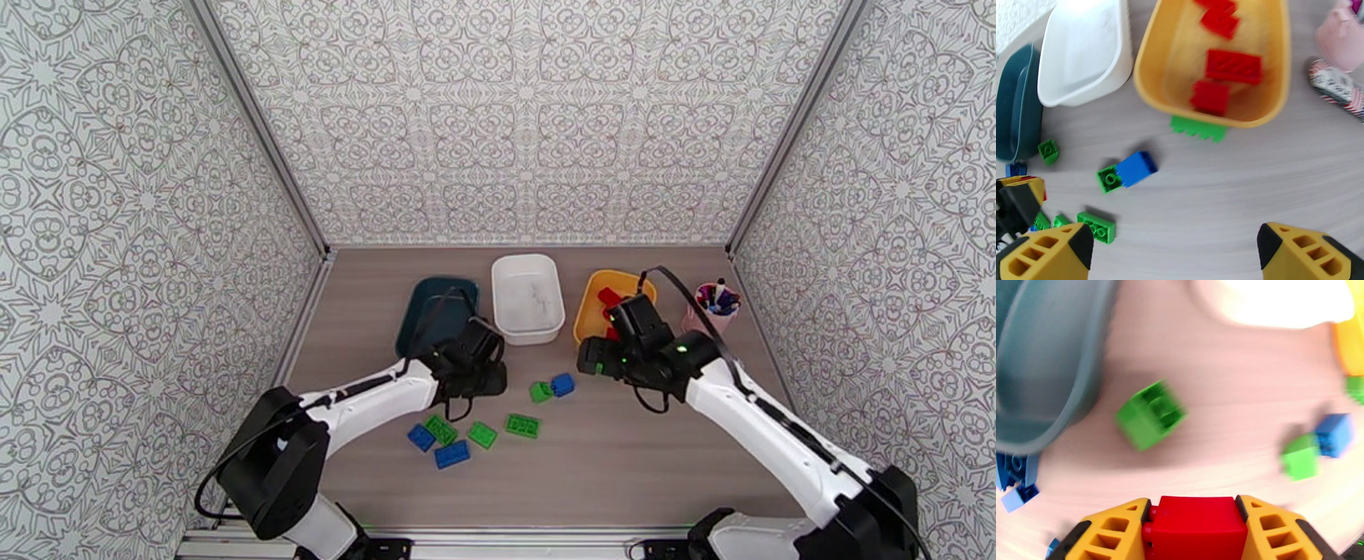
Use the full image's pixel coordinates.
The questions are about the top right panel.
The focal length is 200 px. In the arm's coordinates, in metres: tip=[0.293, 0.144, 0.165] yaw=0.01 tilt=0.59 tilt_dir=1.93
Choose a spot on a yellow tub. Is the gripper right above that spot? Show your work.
Yellow tub: pixel (1147, 60)
Spot straight below the gripper: (1208, 189)
Error right in the image ≈ -0.059 m
Error up in the image ≈ 0.152 m
Image right, in the arm's axes = (cos(yaw), sin(yaw)) = (cos(0.01), sin(0.01)) = (1.000, 0.010)
Image up, in the arm's axes = (-sin(yaw), cos(yaw)) = (-0.010, 1.000)
Move = error right × image right + error up × image up = -0.059 × (1.000, 0.010) + 0.152 × (-0.010, 1.000) = (-0.061, 0.151) m
Goal = tip + move = (0.293, 0.144) + (-0.061, 0.151) = (0.232, 0.295) m
Distance to move = √((-0.061)² + 0.151²) = 0.163 m
Lined up (within 0.02 m)? 0.163 ≥ 0.02, so no
